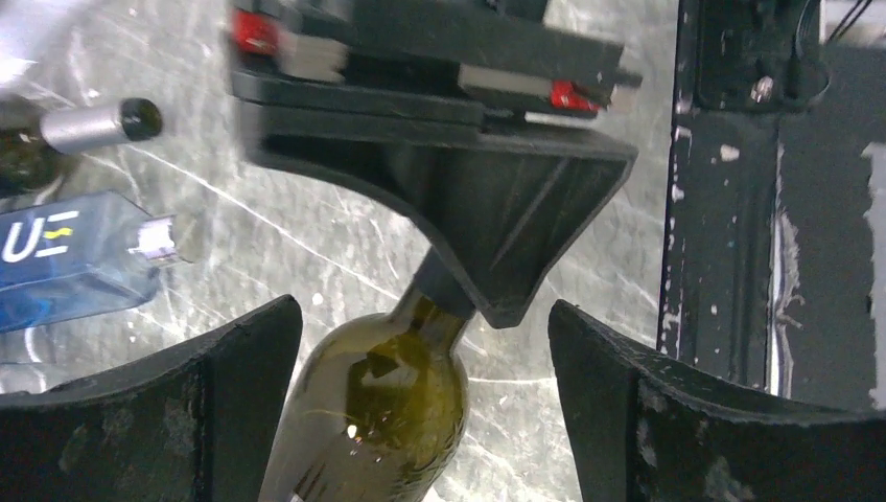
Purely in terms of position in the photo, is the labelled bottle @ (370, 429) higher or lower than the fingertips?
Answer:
lower
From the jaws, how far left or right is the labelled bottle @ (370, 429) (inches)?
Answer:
0.7 inches to the left
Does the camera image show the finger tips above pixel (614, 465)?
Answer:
yes
